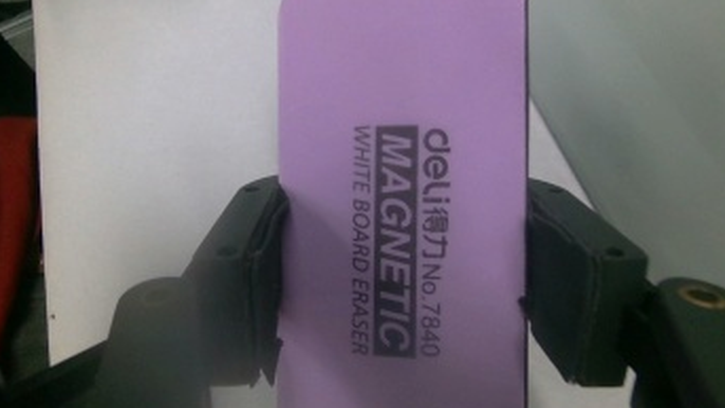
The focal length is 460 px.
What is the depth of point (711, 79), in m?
0.144
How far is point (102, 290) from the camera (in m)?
0.163
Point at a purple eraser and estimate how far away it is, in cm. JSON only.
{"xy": [402, 39], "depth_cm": 8.1}
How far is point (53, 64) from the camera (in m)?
0.206
